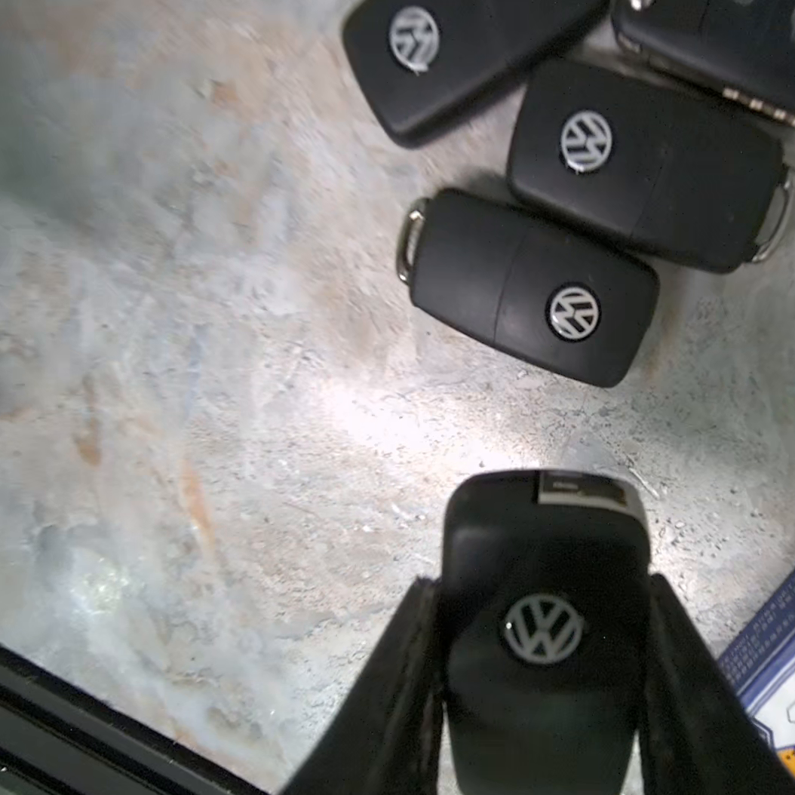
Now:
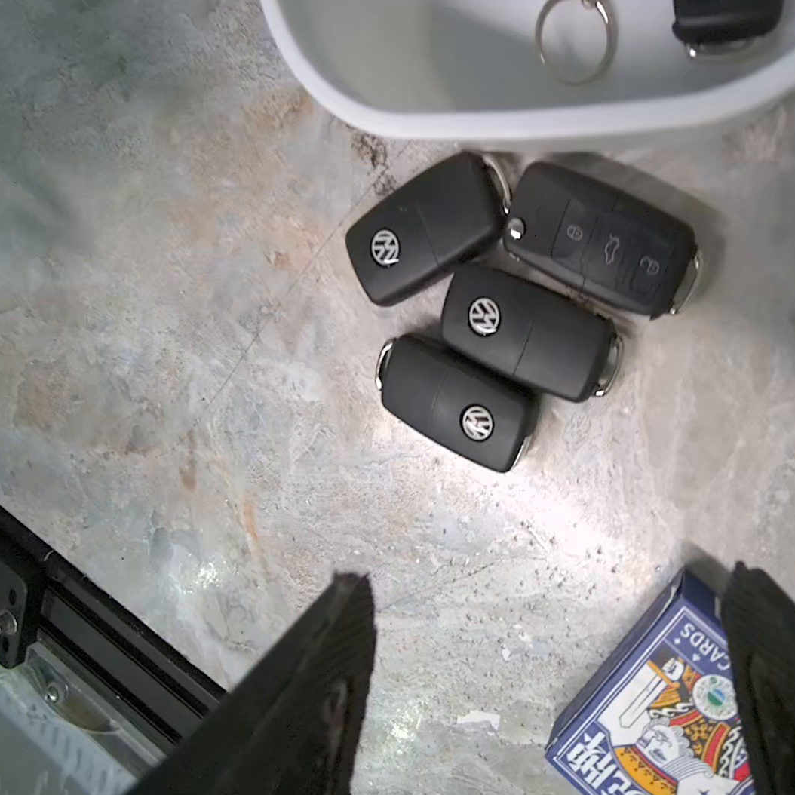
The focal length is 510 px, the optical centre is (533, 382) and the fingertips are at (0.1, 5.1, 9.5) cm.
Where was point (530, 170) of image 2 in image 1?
out of view
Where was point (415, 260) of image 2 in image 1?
[468, 58]
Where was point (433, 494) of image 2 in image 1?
[485, 435]
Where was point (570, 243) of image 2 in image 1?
[733, 9]
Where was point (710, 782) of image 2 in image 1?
out of view
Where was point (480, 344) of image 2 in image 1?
[578, 189]
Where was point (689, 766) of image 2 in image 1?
out of view
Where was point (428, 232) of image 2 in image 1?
[489, 6]
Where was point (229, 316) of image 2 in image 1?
[139, 192]
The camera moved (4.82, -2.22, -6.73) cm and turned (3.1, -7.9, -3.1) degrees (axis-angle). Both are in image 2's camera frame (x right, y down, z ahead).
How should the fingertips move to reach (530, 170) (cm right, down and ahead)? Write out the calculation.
In image 1: out of view, so can't triangulate
Depth by eye ≈ 17.5 cm
Right of the camera ≈ -0.1 cm
Down from the camera ≈ -6.8 cm
From the fingertips = (right, down, depth) − fingertips = (-0.1, -6.8, 17.5) − (0.1, 5.1, 9.5) = (-0.2, -11.9, 8.0) cm
Is that point where the fingertips would close? no
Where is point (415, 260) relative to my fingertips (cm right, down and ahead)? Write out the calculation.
In image 1: (468, 58)
Lens distortion: small
Corrected for the turn = (468, 58) rotated by (-3.1, 7.9, 3.1) degrees = (556, 96)
Disparity in y = 96 − 260 = -164 px
Pixels from centre = 96 − 382 = -286 px
Depth = (focal length × move down − pixels from centre × move ahead) / disparity = (510 × (-2.22) − (-286) × (-6.73)) / (-164) = (-1132.2 − 1924.78) / (-164) = -3056.98 / (-164) = 18.6 cm
Right of the camera ≈ -4.3 cm
Down from the camera ≈ -4.2 cm
From the fingertips = (right, down, depth) − fingertips = (-4.3, -4.2, 18.6) − (0.1, 5.1, 9.5) = (-4.4, -9.3, 9.1) cm
Is that point where the fingertips would close? no
